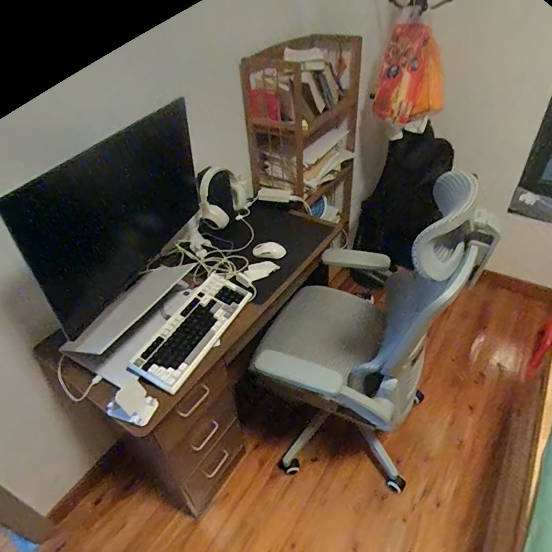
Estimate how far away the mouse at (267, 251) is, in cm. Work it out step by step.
Opposite edges: (252, 249), (286, 252)
Physical span ≈ 12.1 cm
Apparent span = √((286 − 252)² + (252 − 249)²) = 34 px
Focal length ≈ 380 px
Depth = focal length × physical span ÷ apparent span = 380 × 12.1 ÷ 34 = 135.2 cm
